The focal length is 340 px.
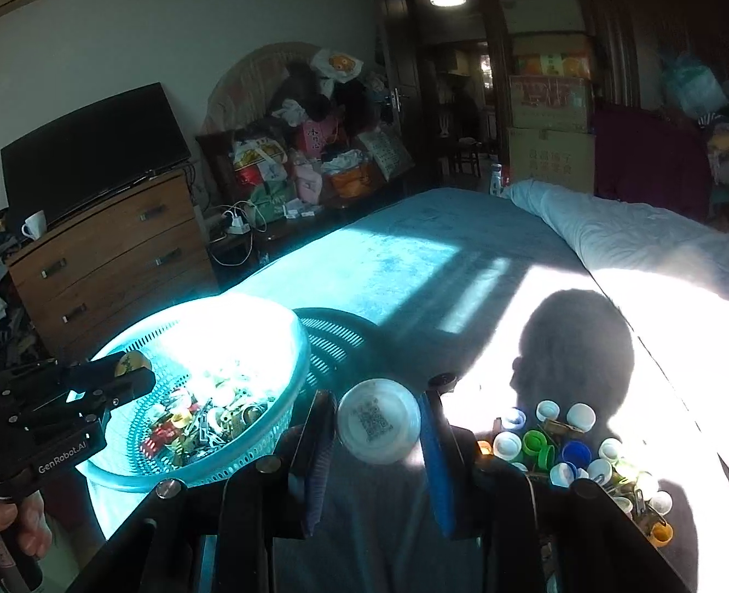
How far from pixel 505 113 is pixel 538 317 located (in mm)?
1432

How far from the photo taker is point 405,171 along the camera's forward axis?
2.13m

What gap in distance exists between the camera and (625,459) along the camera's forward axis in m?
0.27

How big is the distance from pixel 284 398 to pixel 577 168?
1518mm

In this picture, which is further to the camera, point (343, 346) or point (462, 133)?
point (462, 133)

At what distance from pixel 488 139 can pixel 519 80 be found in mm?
2706

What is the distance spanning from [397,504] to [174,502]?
298 millimetres

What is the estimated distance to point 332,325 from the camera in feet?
1.94

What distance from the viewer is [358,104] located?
1.84 m

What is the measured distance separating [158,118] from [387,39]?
5.007ft

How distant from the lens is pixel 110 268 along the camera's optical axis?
38.37 inches

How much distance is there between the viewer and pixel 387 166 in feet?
6.30

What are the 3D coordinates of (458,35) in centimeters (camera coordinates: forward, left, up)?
(241.2, -86.9, 251.1)

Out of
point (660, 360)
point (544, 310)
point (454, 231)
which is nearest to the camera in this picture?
point (660, 360)

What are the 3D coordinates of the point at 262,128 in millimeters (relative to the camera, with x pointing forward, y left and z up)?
(1510, 519, 856)

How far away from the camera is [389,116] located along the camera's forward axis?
2032mm

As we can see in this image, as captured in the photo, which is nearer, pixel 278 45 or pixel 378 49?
pixel 278 45

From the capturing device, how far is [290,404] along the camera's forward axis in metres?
0.30

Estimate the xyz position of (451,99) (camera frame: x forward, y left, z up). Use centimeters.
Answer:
(338.5, -100.2, 232.7)

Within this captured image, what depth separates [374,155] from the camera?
1.89 metres

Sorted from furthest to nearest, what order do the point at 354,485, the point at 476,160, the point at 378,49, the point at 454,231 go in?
1. the point at 476,160
2. the point at 378,49
3. the point at 454,231
4. the point at 354,485

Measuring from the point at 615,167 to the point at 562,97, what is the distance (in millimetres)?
414

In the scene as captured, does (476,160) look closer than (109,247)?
No
